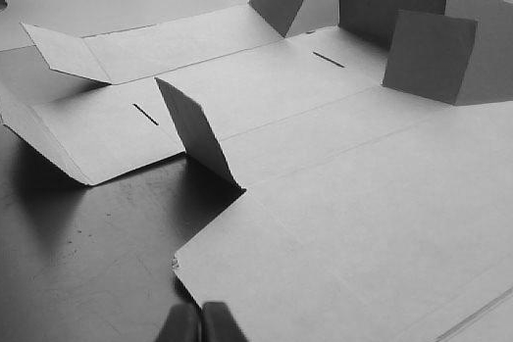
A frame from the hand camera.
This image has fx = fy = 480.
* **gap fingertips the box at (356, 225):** 31 centimeters
